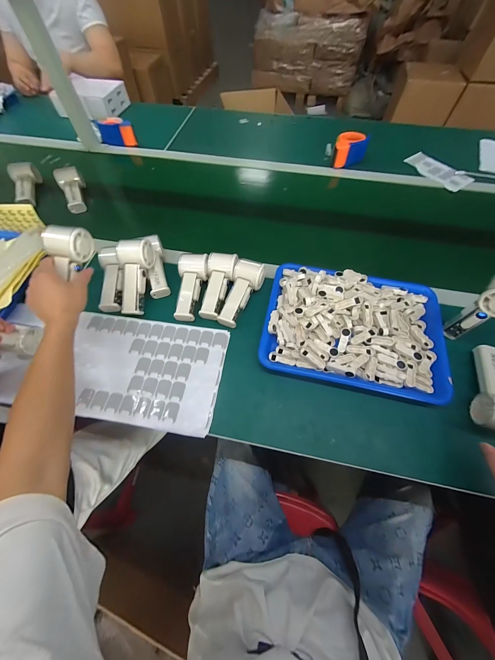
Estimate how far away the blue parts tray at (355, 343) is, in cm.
48.5
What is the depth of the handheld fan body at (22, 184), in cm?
70.1
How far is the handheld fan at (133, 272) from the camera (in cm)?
50.5
